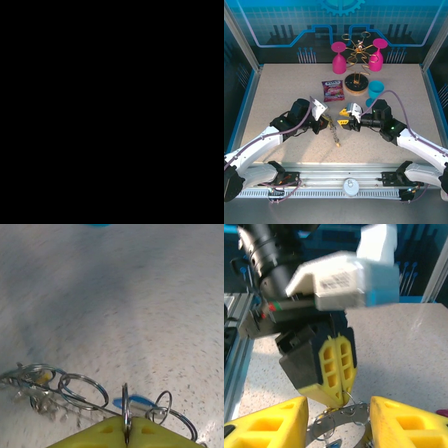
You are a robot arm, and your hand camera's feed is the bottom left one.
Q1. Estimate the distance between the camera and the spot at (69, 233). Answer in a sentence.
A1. It's 34.5 centimetres away.

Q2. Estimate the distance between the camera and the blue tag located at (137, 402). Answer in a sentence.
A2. It's 26.9 centimetres away.

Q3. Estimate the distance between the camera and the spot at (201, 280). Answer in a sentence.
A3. It's 36.3 centimetres away.

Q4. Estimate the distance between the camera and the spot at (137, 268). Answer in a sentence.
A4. It's 34.6 centimetres away.

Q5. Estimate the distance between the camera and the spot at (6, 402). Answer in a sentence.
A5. It's 24.4 centimetres away.

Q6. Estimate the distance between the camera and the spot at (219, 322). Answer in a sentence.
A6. It's 33.8 centimetres away.

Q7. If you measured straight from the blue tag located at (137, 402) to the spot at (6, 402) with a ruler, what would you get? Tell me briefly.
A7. 13.3 centimetres

